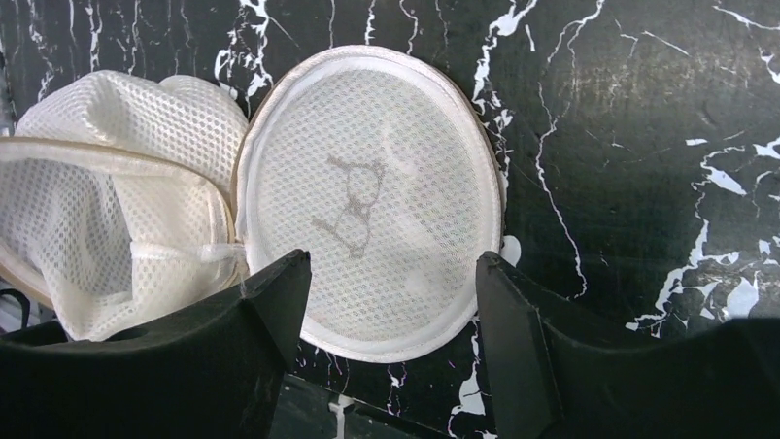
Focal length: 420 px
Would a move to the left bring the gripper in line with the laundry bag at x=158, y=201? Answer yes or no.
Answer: yes
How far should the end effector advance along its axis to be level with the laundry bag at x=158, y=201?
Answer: roughly 78 mm
